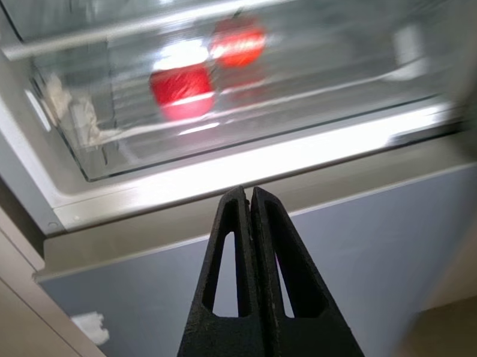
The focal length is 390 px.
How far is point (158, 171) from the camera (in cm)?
48.8
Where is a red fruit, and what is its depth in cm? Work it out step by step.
Location: (186, 82)
Edges: (178, 68), (186, 118)
Span in pixels = √((186 − 178)² + (118 − 68)²) = 51 px
Physical span ≈ 6.4 cm
Depth = focal length × physical span ÷ span in pixels = 390 × 6.4 ÷ 51 = 48.9 cm
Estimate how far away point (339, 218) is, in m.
0.527
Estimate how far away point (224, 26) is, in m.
0.409
